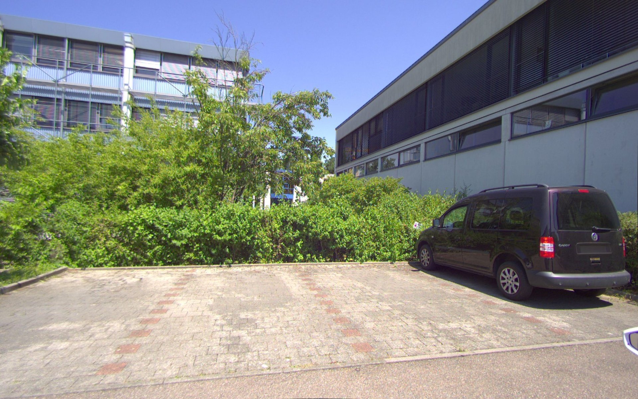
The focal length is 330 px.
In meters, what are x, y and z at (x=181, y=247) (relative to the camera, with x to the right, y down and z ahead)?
(-3.33, 1.04, 7.77)

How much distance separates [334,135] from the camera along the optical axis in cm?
3425

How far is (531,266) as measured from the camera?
5075 millimetres

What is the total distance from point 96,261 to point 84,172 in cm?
287

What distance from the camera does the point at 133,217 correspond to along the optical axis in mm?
7415

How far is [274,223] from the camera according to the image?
8314 mm

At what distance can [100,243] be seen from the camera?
7394 millimetres

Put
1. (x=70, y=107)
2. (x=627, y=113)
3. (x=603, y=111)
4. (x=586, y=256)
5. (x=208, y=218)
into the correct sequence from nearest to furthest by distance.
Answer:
(x=586, y=256) < (x=208, y=218) < (x=627, y=113) < (x=603, y=111) < (x=70, y=107)

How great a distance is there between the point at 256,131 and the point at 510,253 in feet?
20.5

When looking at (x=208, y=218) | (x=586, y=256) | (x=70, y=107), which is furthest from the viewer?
(x=70, y=107)

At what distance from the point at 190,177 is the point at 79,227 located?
2.99 meters

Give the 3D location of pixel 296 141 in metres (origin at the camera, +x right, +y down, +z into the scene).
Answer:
(-0.90, -2.14, 12.10)

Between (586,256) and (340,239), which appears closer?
(586,256)

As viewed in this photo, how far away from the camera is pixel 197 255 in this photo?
7.87 m

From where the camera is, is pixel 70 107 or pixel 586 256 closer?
pixel 586 256

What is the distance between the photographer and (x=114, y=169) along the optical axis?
8614 millimetres

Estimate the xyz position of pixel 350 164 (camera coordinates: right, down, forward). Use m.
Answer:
(2.57, -3.15, 28.81)

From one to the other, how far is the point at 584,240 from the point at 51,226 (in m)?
10.3

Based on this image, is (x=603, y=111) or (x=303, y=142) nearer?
(x=603, y=111)

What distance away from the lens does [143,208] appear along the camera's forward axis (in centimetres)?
759

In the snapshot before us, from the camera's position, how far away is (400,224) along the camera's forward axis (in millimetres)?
9394

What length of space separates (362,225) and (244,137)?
159 inches

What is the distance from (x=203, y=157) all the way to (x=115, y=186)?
86.4 inches
